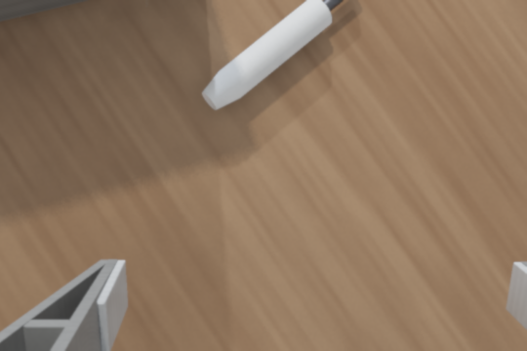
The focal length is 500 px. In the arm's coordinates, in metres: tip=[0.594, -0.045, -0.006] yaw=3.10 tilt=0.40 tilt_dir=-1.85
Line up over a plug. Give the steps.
Plug: at (269, 52)
Where the gripper would land: (289, 274)
Offset right in the image: about -0.006 m
Offset up in the image: about 0.057 m
Image right, in the arm's axes = (cos(yaw), sin(yaw)) = (cos(3.10), sin(3.10)) = (-0.999, 0.042)
Image up, in the arm's axes = (-sin(yaw), cos(yaw)) = (-0.042, -0.999)
Move = offset right * image right + offset up * image up = -0.006 * (-0.999, 0.042) + 0.057 * (-0.042, -0.999) = (0.004, -0.057) m
Target = tip + move = (0.594, -0.045) + (0.004, -0.057) = (0.598, -0.102) m
Length of the move = sqrt(0.004^2 + (-0.057)^2) = 0.057 m
Lined up before moving (within 0.02 m)? 0.057 >= 0.02, so no
